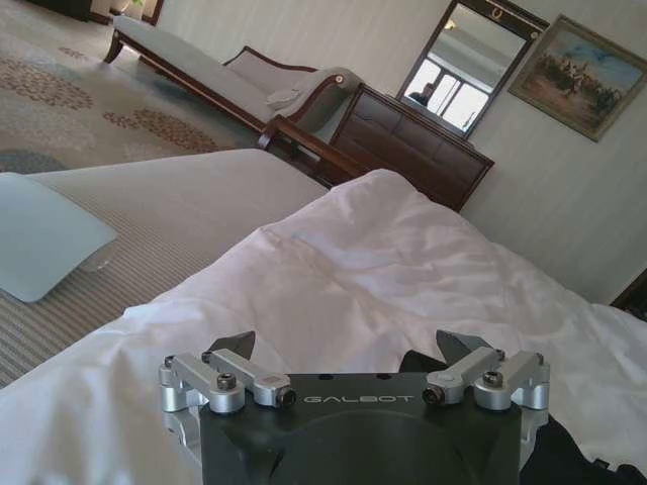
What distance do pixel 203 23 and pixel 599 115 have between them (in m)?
3.439

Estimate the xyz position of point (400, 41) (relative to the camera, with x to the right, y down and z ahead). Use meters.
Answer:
(0.616, -1.692, 3.264)

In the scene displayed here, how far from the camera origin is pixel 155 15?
3.698 metres

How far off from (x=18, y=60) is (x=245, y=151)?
1806mm

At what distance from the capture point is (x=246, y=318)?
0.353 meters

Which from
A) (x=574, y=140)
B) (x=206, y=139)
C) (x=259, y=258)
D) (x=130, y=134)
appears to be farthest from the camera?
(x=574, y=140)

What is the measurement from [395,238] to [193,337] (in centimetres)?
67.4

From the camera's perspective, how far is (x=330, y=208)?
80.0 centimetres

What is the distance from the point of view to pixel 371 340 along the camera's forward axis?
0.489m

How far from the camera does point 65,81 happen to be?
240.3cm

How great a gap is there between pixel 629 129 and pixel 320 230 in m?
3.425

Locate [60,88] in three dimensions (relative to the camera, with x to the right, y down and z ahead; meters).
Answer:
(-1.530, -0.915, 2.271)

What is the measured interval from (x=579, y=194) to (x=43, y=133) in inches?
143.37

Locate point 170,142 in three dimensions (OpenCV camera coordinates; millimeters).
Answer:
(-952, -638, 2428)

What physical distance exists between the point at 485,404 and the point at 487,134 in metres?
3.556

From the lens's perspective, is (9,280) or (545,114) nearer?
(9,280)

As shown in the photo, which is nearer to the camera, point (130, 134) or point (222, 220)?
point (222, 220)

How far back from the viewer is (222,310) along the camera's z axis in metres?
0.344

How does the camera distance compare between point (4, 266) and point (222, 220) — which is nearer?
point (4, 266)

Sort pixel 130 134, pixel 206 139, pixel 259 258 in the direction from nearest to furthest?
pixel 259 258 < pixel 130 134 < pixel 206 139

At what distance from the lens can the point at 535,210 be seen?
3.354 meters

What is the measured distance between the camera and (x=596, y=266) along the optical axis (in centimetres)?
333.6

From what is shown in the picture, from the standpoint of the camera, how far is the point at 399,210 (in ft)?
3.807
